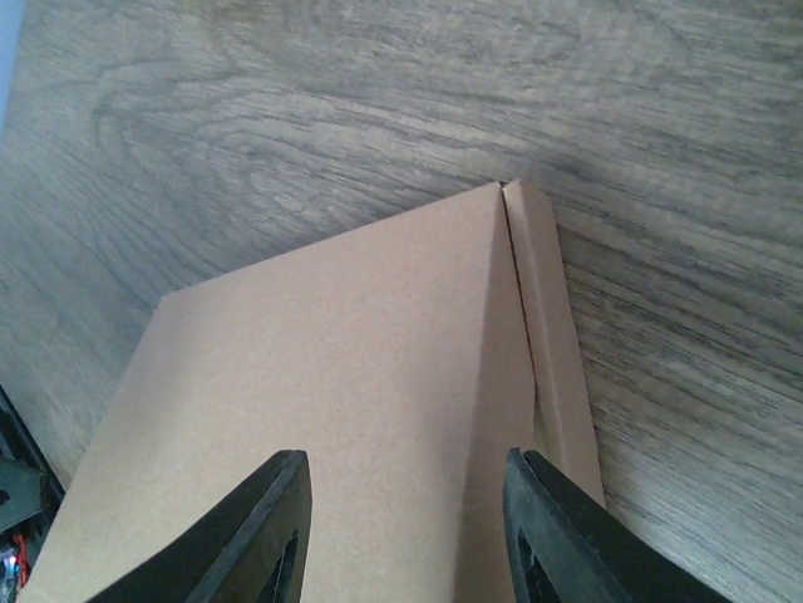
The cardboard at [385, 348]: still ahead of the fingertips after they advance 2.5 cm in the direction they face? Yes
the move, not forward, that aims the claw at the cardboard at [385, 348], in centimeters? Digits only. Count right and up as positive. (-0.6, 0.2)
